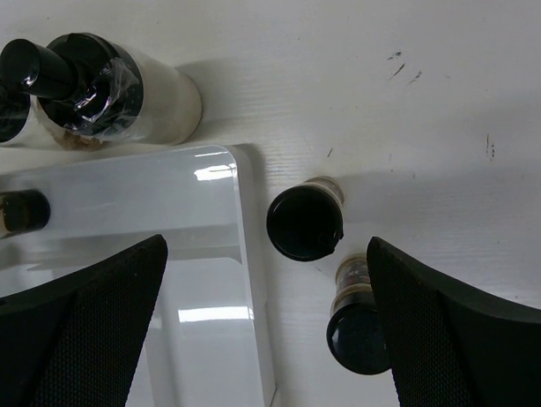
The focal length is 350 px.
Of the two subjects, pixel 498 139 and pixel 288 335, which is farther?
pixel 288 335

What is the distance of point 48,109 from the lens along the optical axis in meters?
0.20

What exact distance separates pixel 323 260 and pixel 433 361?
20.6 centimetres

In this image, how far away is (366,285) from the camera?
21.4 centimetres

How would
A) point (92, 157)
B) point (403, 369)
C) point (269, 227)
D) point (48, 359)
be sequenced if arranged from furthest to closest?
point (92, 157)
point (269, 227)
point (403, 369)
point (48, 359)

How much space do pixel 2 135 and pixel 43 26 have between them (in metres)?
0.15

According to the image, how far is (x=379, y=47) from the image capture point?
0.26 metres

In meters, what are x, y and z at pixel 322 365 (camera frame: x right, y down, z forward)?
(0.045, 0.141, 0.300)

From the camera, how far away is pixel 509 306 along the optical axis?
74 millimetres

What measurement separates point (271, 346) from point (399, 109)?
0.23m

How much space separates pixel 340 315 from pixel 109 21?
30.9 centimetres

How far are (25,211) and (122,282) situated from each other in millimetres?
274

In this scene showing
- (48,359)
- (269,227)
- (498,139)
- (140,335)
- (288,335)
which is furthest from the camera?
(288,335)

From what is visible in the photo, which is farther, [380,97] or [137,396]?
[137,396]

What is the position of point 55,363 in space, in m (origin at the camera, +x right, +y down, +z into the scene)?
(-0.048, 0.036, 0.078)

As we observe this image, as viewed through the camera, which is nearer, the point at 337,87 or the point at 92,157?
the point at 337,87

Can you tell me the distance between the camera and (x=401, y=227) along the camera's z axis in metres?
0.27

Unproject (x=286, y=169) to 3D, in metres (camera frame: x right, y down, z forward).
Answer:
(0.014, -0.028, 0.286)

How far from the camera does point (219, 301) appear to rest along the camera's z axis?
31.2 cm

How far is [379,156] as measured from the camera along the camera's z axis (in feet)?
0.88

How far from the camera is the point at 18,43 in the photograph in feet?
0.54

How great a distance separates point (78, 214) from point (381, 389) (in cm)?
31.8

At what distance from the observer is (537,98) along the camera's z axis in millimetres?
240
